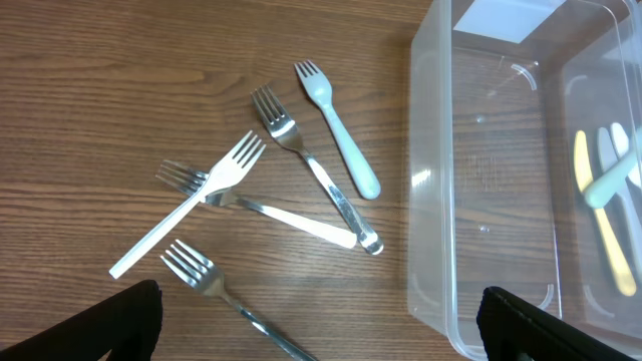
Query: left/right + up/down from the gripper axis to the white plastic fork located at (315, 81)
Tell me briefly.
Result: 0.3 inches left and 0.7 inches up, roughly.
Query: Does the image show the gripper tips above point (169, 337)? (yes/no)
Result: Yes.
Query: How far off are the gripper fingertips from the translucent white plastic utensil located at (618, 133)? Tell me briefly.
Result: The gap is 14.4 inches.
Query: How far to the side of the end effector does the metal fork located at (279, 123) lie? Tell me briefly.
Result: About 1.6 inches left.
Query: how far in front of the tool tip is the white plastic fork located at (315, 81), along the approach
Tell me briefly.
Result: 10.5 inches ahead.
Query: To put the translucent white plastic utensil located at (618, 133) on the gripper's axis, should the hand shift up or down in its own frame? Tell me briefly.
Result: Go down.
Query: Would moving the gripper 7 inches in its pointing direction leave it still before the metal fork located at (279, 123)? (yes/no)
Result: Yes.
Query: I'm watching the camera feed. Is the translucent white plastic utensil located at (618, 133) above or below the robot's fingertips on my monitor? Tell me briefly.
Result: The translucent white plastic utensil located at (618, 133) appears above the robot's fingertips in the image.
